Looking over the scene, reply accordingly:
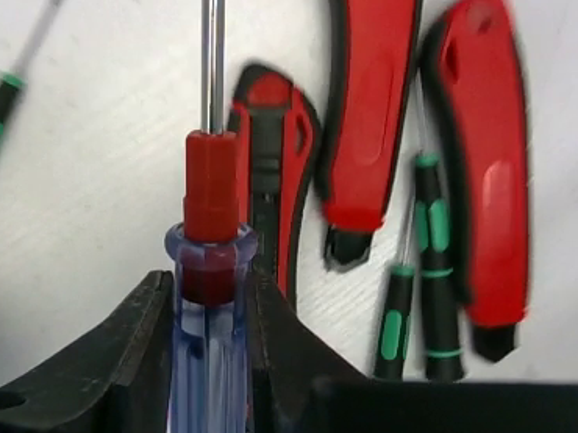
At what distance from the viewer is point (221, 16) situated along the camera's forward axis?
0.24 meters

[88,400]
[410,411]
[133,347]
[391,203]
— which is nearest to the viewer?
[410,411]

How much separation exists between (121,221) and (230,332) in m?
0.13

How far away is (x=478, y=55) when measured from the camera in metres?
0.24

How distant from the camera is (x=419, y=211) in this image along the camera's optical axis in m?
0.26

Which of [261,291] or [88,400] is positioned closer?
[88,400]

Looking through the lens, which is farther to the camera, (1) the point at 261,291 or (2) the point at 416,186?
(2) the point at 416,186

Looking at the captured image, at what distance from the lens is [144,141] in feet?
0.82

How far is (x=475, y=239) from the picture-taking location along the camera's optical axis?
25.5cm

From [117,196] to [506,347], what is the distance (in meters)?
0.18

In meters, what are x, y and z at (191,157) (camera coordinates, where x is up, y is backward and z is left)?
(0.013, -0.131, 0.021)

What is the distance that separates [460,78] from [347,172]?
5.7 cm

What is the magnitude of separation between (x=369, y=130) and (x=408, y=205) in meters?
0.04

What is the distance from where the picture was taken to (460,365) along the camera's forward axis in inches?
10.55

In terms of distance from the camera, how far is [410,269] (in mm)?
267

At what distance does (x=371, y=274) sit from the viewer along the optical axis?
0.27 m

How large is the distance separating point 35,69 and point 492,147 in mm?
187

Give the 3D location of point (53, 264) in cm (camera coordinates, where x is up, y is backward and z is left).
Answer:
(-2.0, -24.8, 9.9)

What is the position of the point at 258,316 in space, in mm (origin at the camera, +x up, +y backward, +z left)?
(-18, -109, 6)

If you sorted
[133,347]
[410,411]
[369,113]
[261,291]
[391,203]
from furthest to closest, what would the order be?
[391,203] → [369,113] → [261,291] → [133,347] → [410,411]

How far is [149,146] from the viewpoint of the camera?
0.25 m

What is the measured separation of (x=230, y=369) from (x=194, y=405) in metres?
0.01

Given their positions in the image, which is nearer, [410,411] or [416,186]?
[410,411]
